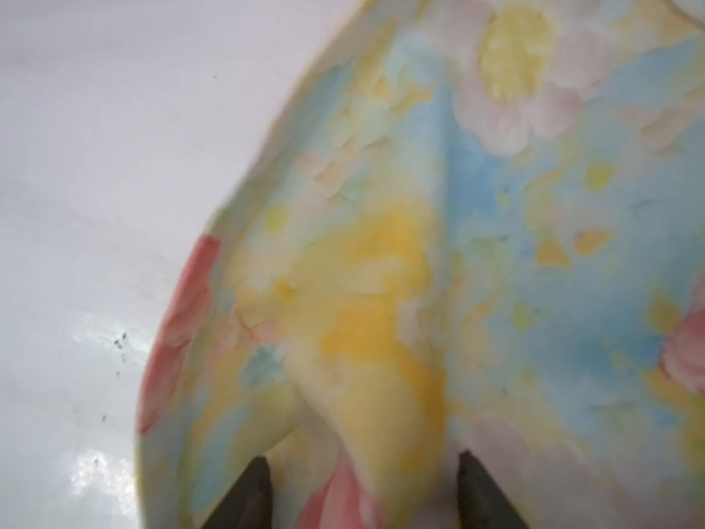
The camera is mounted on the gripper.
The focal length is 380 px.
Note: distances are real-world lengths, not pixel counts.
Operator: Give me the direct distance from pixel (598, 266) to pixel (0, 261).
Robot: 159 millimetres.
Operator: Guess how far pixel (616, 330) is from the lens.
Robot: 87 millimetres.
Operator: So how far away from us is pixel (0, 261) in this picture?
Robot: 110 millimetres.
Operator: Order pixel (598, 266) and pixel (88, 236) by distance to the camera: which is closest?
Robot: Pixel (598, 266).
Operator: From where this photo was taken, how far away is pixel (156, 33)?
Robot: 107 millimetres.
Operator: Would pixel (39, 198) be more than 40 millimetres from the camera in this shot? Answer yes or no.
Robot: Yes.
